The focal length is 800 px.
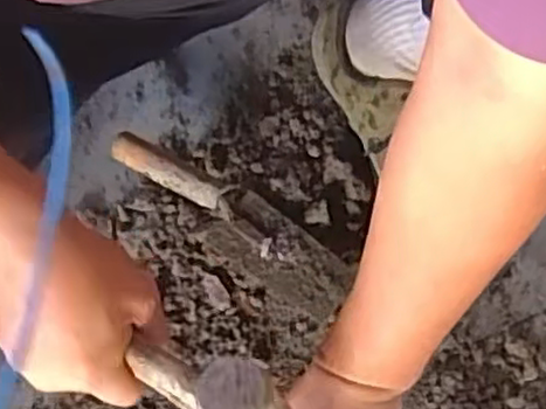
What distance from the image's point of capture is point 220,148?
2.307 ft

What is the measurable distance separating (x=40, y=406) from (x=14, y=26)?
305 millimetres

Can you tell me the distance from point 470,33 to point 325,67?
339 millimetres

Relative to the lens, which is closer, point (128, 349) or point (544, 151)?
point (544, 151)

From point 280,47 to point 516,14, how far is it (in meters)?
0.441

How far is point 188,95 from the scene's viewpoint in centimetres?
71.9

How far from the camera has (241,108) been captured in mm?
713

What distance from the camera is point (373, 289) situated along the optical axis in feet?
1.509

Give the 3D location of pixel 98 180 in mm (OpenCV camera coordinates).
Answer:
(-153, -21, 694)

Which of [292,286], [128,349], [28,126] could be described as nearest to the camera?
[128,349]

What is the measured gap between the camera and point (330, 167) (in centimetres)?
69.0

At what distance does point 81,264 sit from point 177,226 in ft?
0.805

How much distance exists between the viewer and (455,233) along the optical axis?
0.401m

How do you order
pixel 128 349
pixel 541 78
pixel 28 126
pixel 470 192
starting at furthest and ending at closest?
pixel 28 126
pixel 128 349
pixel 470 192
pixel 541 78

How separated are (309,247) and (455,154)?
0.957ft

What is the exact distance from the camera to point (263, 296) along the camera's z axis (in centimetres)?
67.1

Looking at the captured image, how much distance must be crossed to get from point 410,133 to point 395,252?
6.8 centimetres

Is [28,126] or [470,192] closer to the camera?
[470,192]

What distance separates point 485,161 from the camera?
0.367 m

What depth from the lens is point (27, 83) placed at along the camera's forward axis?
0.546 meters

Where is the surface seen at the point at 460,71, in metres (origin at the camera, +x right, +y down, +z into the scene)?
(0.084, -0.060, 0.362)

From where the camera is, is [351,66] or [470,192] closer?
[470,192]

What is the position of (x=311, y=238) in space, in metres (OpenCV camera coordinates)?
(0.032, 0.029, 0.659)
